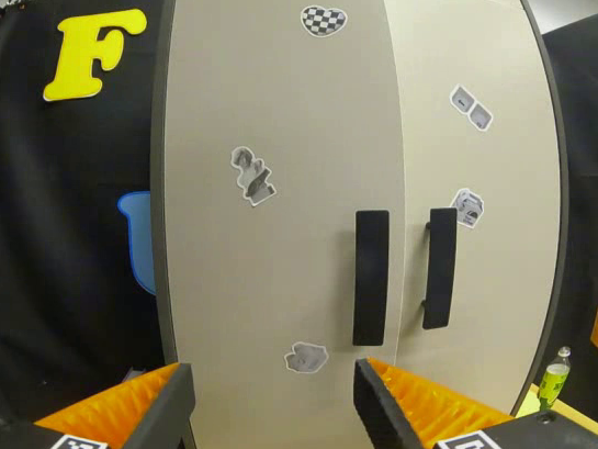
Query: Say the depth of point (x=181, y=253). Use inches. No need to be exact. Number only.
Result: 15
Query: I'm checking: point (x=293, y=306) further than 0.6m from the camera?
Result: No
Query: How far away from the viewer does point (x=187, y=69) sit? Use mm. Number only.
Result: 348
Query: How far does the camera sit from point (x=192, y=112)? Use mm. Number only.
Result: 353
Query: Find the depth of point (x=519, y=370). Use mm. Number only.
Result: 411
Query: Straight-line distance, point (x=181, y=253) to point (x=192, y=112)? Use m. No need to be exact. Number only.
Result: 0.18
